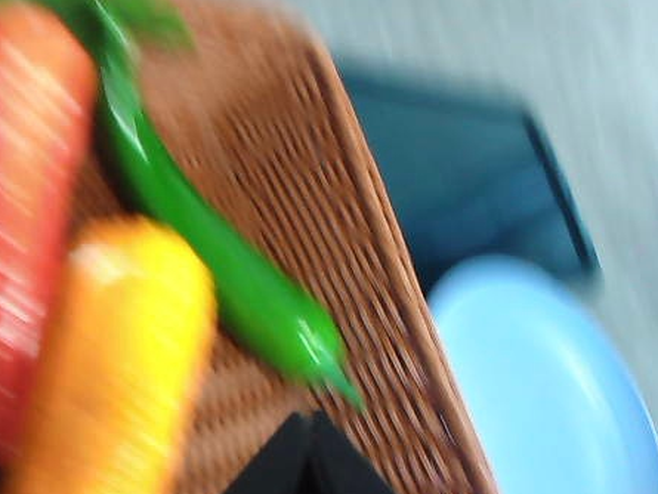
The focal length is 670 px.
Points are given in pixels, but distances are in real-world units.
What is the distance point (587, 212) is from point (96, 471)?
17.51 inches

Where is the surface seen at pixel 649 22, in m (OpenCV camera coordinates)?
(0.379, -0.264, 0.814)

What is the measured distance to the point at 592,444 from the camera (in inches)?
16.06

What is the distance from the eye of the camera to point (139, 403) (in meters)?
0.19

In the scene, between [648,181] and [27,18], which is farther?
[648,181]

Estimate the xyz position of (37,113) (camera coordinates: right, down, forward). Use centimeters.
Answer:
(-9.1, -4.2, 21.0)

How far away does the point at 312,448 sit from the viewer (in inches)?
4.20

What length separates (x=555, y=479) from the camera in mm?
375

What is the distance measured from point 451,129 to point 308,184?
0.19 metres

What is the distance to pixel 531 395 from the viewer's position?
39.3 cm

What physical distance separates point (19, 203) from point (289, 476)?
0.15 meters

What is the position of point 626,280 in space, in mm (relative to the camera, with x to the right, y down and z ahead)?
(227, 26, 519)

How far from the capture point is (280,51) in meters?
0.30

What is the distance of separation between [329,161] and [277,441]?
194 mm

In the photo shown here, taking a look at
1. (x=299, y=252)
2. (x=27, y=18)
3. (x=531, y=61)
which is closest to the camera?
(x=27, y=18)

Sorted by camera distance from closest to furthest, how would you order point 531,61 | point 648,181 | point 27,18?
point 27,18 → point 531,61 → point 648,181

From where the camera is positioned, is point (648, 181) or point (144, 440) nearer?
point (144, 440)

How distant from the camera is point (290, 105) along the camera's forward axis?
302mm

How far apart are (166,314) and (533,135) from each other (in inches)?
15.21

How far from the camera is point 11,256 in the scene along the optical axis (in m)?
0.20

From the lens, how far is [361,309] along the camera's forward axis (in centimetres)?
27.6

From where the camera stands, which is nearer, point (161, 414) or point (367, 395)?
point (161, 414)

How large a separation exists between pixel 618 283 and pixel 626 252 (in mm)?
40
